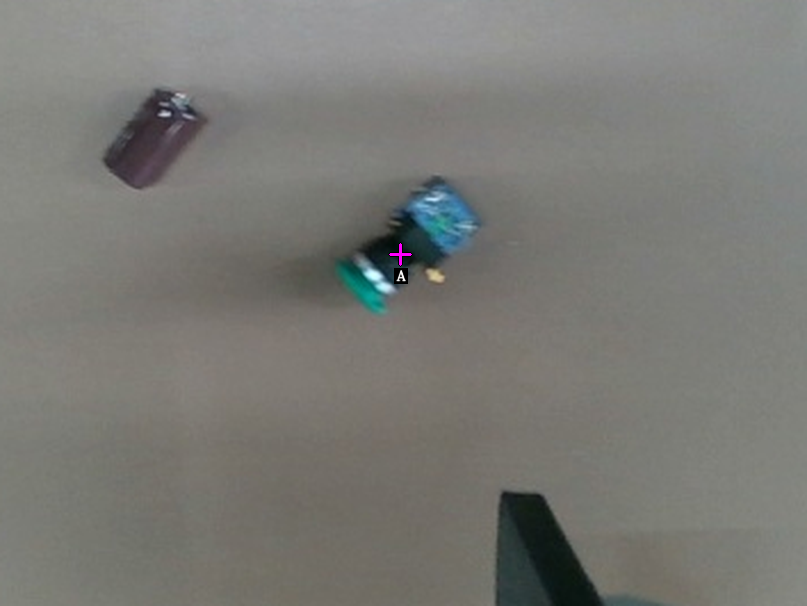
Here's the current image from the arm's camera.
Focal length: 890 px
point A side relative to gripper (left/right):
right
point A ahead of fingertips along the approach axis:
13 inches
